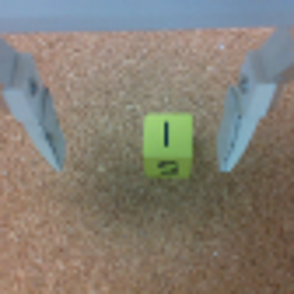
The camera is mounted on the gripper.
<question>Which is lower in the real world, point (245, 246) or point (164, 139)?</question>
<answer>point (245, 246)</answer>
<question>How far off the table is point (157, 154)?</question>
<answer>about 35mm</answer>
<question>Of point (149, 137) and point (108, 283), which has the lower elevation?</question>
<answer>point (108, 283)</answer>
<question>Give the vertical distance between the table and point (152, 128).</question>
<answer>about 36mm</answer>
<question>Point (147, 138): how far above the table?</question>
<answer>about 36mm</answer>
